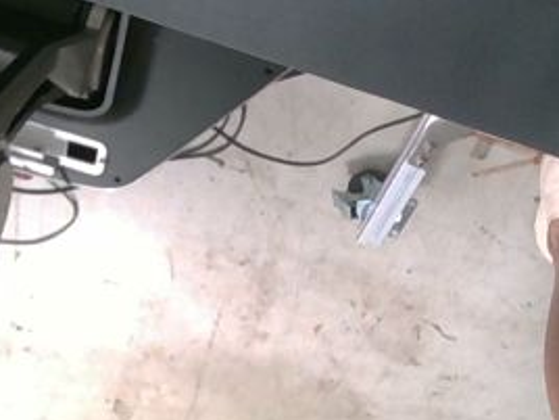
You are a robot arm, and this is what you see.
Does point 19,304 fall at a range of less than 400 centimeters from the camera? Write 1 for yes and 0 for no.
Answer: 1
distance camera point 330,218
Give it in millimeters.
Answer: about 1582 millimeters
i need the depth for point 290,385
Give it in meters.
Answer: about 2.010 meters
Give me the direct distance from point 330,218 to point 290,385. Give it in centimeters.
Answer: about 60.4 centimeters
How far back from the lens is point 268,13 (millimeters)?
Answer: about 232 millimeters
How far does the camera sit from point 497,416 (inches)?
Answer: about 79.5 inches
